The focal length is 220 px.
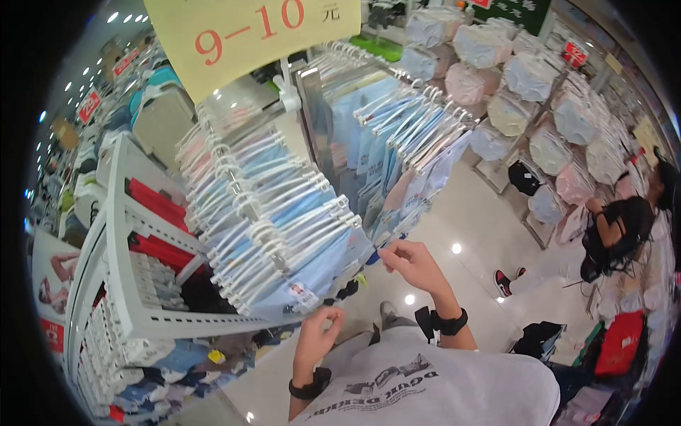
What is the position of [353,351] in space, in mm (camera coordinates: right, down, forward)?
(-10, 317, 468)

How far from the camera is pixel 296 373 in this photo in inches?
13.04

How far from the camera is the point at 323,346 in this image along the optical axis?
1.146 feet

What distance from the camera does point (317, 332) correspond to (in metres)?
0.36

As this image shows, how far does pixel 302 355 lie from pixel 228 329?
15.1 centimetres

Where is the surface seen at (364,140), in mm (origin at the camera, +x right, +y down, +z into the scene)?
(15, -195, 502)

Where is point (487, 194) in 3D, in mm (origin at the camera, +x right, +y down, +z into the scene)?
(1139, -242, 1671)

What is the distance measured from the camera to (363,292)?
1.52m

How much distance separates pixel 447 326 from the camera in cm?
33.8

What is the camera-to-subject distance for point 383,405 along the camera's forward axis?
0.21 m

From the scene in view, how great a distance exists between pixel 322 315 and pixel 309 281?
0.07 metres

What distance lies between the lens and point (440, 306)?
35.2cm

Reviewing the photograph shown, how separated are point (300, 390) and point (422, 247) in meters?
0.36

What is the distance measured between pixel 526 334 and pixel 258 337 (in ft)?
5.62

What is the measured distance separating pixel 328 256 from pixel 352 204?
0.51m

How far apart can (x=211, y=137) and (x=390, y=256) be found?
40.9cm

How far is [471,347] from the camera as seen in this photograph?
341 mm

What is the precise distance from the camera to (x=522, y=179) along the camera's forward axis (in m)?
1.30
